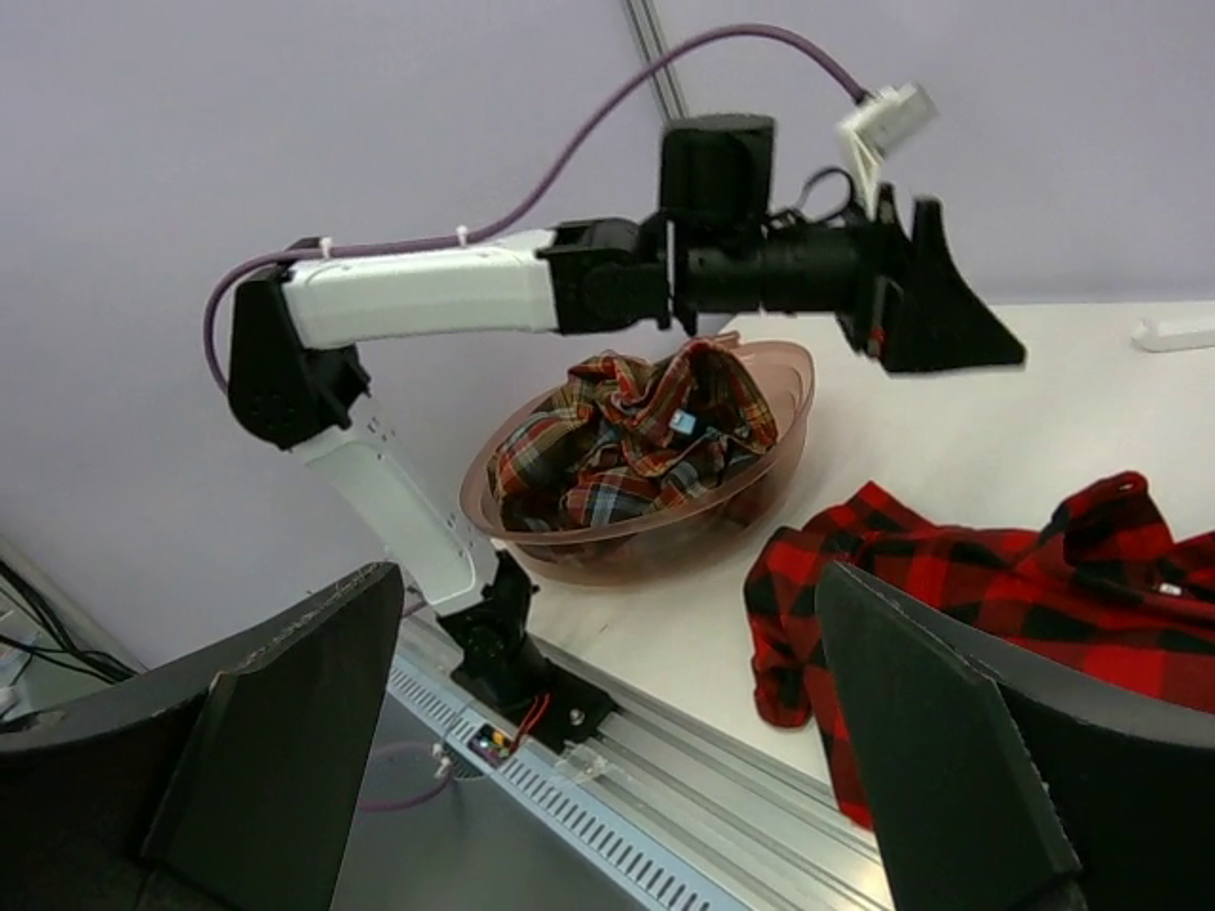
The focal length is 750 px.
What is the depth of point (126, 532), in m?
0.754
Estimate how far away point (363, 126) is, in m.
0.848
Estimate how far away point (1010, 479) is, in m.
0.718
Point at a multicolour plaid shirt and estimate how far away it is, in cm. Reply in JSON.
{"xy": [635, 437], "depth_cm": 82.8}
